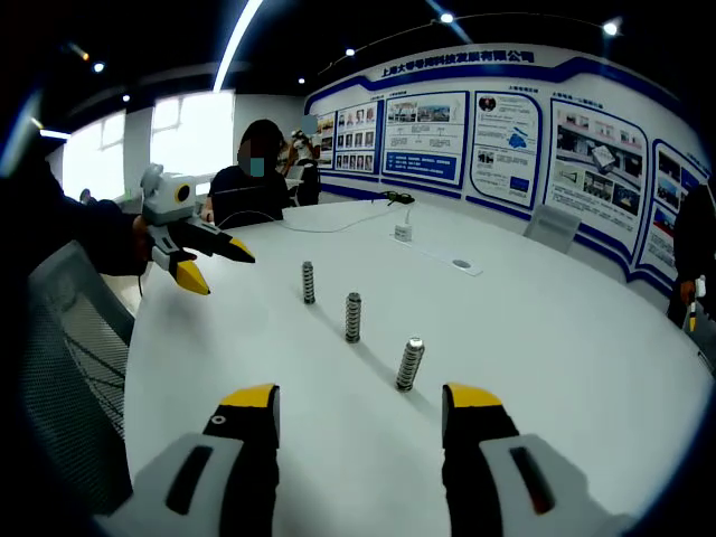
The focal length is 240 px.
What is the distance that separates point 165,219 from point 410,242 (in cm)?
51.3

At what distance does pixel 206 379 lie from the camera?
0.177 meters

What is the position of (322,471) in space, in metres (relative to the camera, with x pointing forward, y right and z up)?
(0.122, -0.027, -0.137)

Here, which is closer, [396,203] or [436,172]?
[396,203]

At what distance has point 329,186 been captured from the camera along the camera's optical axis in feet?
12.669

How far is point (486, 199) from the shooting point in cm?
190.7

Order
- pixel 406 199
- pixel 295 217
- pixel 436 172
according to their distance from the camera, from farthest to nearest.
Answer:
1. pixel 436 172
2. pixel 406 199
3. pixel 295 217

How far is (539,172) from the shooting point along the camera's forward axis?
1396 millimetres

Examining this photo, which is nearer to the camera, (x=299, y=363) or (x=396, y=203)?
(x=299, y=363)

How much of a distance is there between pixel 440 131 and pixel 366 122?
1.249 m

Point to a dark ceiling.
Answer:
(369,25)

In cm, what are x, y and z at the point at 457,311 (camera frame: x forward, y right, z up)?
(31.2, 13.5, -4.9)

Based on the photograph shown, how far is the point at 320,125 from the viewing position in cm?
364.6

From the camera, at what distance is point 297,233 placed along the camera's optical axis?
589mm

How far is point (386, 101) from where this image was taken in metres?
2.398

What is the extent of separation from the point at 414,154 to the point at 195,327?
2708mm

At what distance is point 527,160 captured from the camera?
1.443m

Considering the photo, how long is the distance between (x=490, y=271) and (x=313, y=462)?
0.465 meters
